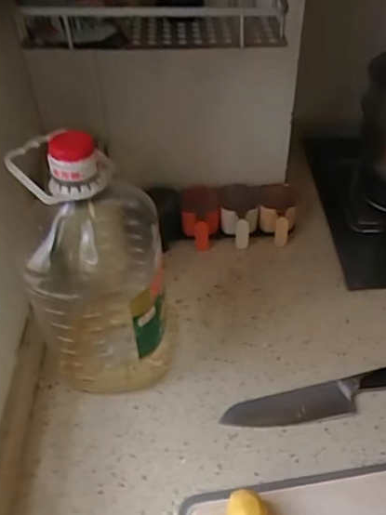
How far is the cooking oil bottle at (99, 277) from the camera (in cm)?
62.5
